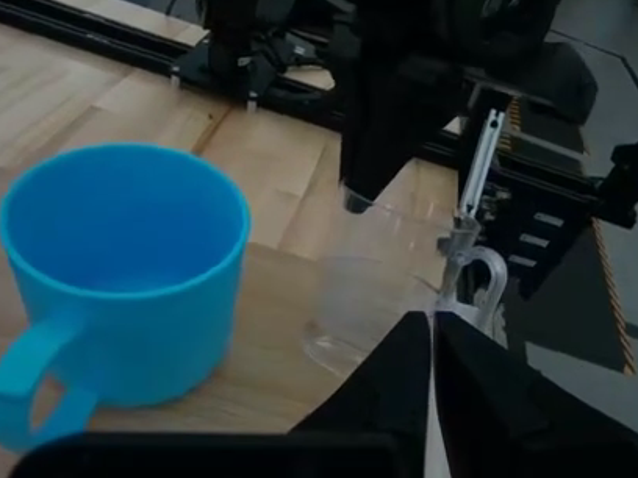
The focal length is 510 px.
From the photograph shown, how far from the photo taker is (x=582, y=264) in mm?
2025

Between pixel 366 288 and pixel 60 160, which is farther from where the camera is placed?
pixel 366 288

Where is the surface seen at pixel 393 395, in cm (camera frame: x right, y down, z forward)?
(1.0, 2.1, 6.7)

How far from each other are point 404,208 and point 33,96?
0.459 m

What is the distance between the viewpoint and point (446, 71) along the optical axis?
0.225m

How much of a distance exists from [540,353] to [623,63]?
11.444 feet

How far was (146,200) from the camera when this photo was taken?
0.248 m

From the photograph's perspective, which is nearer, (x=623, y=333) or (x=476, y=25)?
(x=476, y=25)

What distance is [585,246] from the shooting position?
6.988 feet

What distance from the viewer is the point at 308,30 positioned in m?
0.297

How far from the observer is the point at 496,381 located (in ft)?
0.229

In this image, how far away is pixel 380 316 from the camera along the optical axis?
30.9cm

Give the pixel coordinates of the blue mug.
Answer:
[118,286]

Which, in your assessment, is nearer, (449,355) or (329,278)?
(449,355)

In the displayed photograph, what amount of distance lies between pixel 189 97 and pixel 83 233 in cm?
52.0

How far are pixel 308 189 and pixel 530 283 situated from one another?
1.403ft

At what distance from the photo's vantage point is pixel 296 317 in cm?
29.6

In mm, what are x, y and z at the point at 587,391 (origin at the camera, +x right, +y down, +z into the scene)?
(870, 496, 1527)

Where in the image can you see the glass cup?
(358,305)
